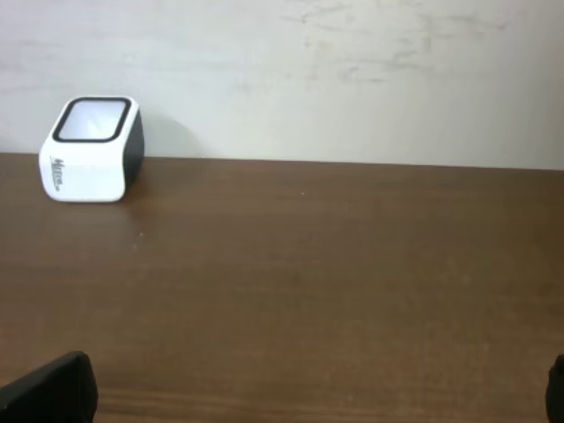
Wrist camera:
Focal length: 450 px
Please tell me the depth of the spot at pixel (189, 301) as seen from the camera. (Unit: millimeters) Roughly 375 millimeters from the viewpoint.
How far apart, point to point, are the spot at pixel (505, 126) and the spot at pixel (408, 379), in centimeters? Just about 42.9 centimeters.
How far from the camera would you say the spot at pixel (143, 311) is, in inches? 14.3 inches from the camera.
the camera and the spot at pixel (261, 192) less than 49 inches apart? Yes.
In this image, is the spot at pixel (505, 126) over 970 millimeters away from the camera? No.
